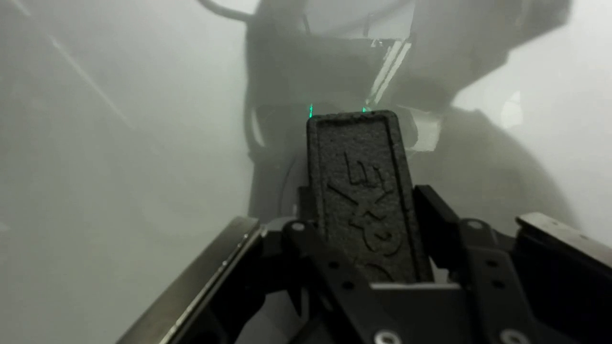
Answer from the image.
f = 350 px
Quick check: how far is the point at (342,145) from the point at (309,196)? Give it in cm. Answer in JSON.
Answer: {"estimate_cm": 4.1}
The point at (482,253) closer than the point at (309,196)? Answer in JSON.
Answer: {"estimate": true}
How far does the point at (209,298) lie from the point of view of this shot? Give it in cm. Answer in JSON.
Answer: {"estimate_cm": 8.8}
